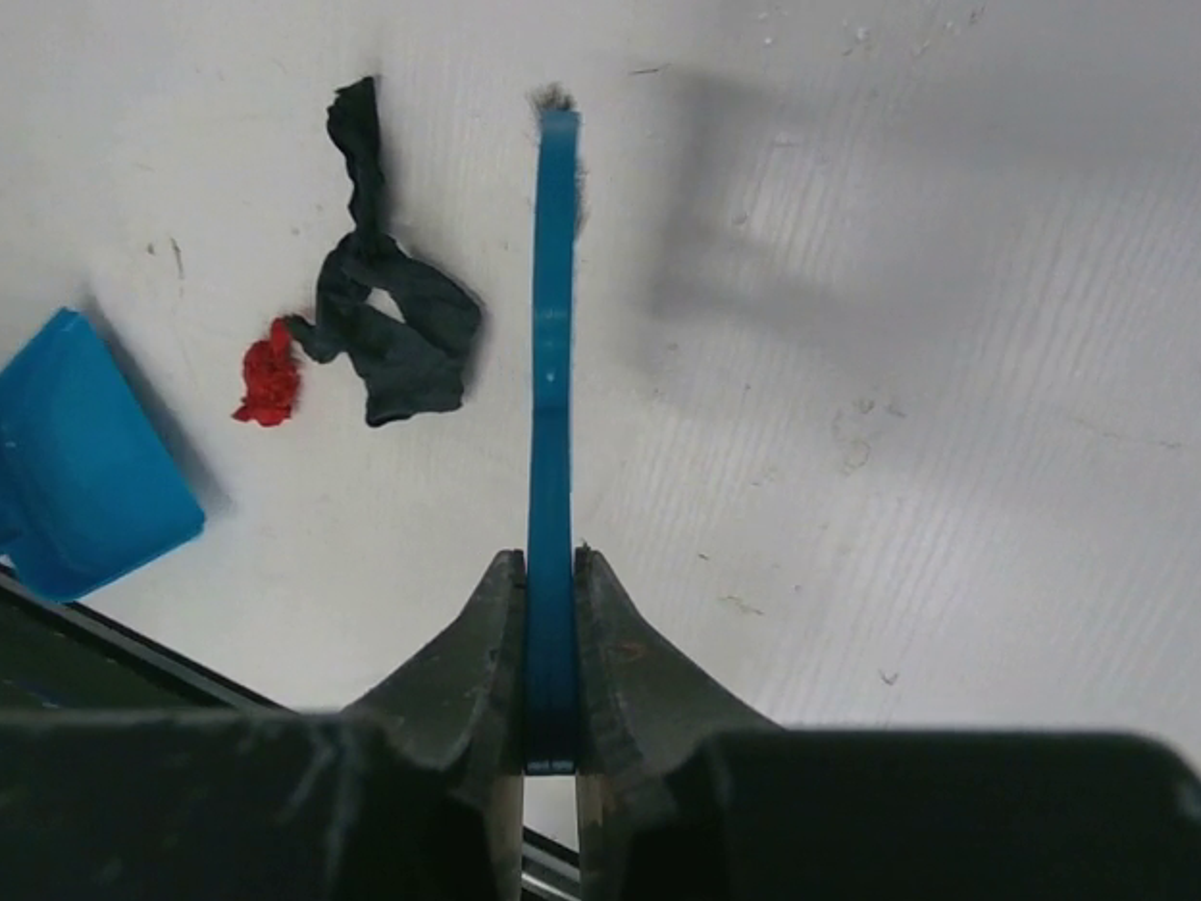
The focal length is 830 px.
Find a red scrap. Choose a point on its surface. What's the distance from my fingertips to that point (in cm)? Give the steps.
Where the fingertips would meet: at (543, 559), depth ≈ 14.9 cm
Red scrap: at (266, 364), depth ≈ 36.8 cm
Ahead = object depth − fingertip depth = 36.8 − 14.9 = 21.9 cm
Right of the fingertips ≈ -12.4 cm
Down from the fingertips ≈ -6.0 cm
Distance = √(ahead² + right² + down²) = √(21.9² + (-12.4)² + (-6.0)²) = 25.9 cm
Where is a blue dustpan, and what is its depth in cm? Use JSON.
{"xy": [91, 509], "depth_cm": 46.7}
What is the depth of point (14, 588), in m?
0.531
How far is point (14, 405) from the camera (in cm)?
45.9
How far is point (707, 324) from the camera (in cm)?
29.4
